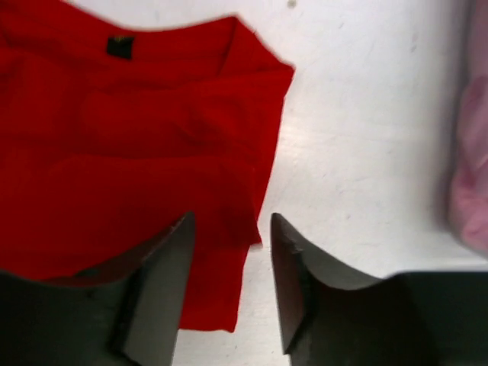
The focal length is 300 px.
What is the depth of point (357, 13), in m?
0.238
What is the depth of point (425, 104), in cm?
26.0
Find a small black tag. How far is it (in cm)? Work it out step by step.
Position in the image: (119, 46)
Edges: (107, 45), (131, 48)
Size in the image = √((131 − 107)² + (48 − 45)²) = 24 px
Physical size ≈ 1.6 cm
Depth = focal length × physical size / size in the image = 300 × 1.6 / 24 = 20.0 cm
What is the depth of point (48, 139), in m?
0.205
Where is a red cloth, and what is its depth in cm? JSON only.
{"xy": [117, 145], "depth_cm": 21.2}
